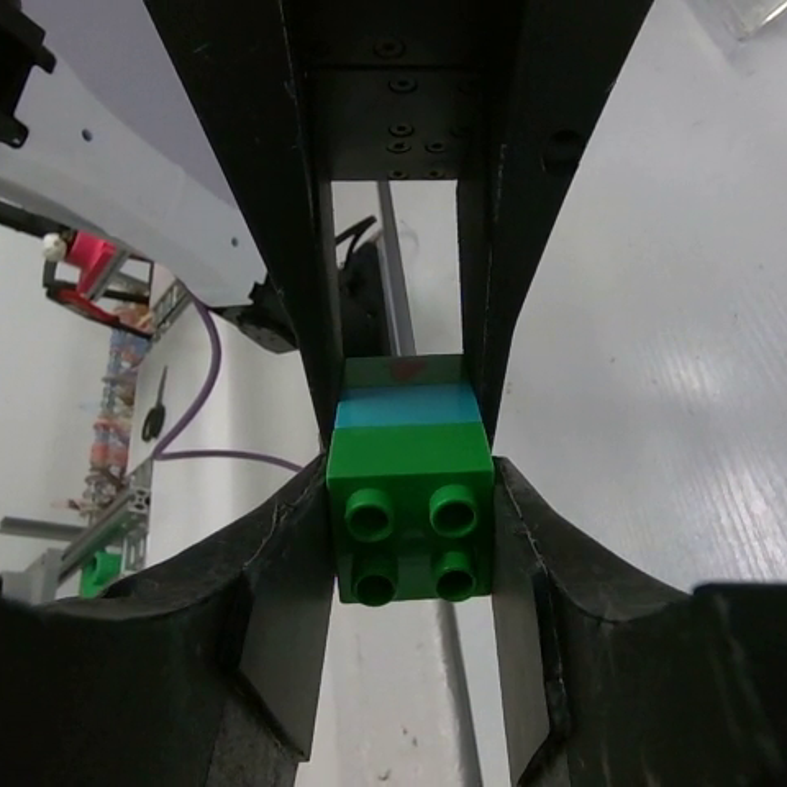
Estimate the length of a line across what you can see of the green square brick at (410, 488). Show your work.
True size ≈ 3.5 cm
Edges: (408, 427), (416, 597)
Apparent size = sqrt((416 - 408)^2 + (597 - 427)^2) = 170 px
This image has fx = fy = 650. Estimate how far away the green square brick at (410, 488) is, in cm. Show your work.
Distance = focal length * true size / apparent size = 650 * 3.5 / 170 = 13.4 cm
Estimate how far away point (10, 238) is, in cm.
259.9
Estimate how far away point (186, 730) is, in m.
0.063
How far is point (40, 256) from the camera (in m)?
2.607
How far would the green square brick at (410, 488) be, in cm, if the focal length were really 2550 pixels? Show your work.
Distance = focal length * true size / apparent size = 2550 * 3.5 / 170 = 52.5 cm
